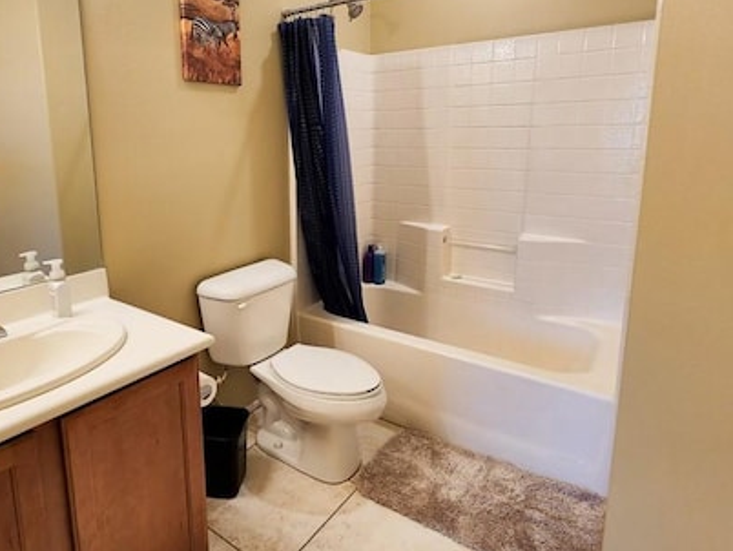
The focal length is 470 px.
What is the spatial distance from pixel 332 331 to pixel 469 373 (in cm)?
65

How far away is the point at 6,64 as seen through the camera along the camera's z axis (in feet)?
3.71

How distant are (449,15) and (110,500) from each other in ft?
8.25

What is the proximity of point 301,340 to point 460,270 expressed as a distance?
37.2 inches

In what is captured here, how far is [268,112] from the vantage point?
79.2 inches

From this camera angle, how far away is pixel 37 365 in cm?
117

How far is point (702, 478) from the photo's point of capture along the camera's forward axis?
1131mm

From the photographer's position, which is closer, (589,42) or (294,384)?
(294,384)

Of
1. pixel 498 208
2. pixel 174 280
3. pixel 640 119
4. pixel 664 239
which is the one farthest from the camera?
pixel 498 208

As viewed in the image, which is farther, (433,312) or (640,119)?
(433,312)

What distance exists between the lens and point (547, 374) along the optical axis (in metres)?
1.95

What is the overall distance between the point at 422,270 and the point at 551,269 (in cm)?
64

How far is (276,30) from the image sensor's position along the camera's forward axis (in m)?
1.95

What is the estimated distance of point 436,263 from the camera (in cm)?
265

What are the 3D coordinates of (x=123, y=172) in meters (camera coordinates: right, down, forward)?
(-0.83, -0.35, 1.46)

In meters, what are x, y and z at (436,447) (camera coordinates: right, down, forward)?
(0.27, 0.70, 2.13)

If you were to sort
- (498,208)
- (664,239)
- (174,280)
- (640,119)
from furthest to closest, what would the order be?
(498,208) → (640,119) → (174,280) → (664,239)

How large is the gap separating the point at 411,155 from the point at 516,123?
0.57 metres

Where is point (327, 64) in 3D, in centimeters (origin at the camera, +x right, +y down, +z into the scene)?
(-18, -95, 199)

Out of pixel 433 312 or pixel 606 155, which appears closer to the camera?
pixel 606 155

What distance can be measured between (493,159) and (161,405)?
1.95 meters

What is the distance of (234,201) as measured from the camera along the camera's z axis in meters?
1.93

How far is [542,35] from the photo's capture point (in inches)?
87.3
